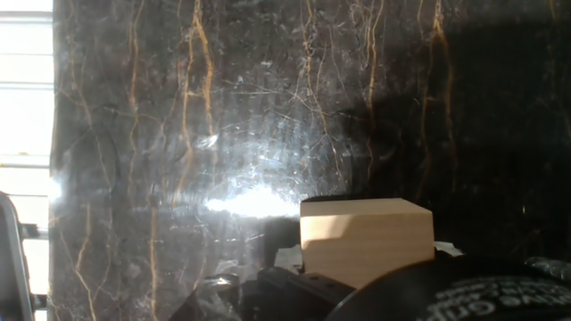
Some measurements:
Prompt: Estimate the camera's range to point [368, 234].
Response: It's roughly 190 mm from the lens.

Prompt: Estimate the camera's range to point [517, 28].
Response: It's roughly 246 mm from the lens.

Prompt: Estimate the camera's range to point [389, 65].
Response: It's roughly 248 mm from the lens.

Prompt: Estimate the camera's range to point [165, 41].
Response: It's roughly 251 mm from the lens.

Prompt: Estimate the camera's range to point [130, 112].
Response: It's roughly 252 mm from the lens.

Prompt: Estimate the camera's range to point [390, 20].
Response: It's roughly 248 mm from the lens.

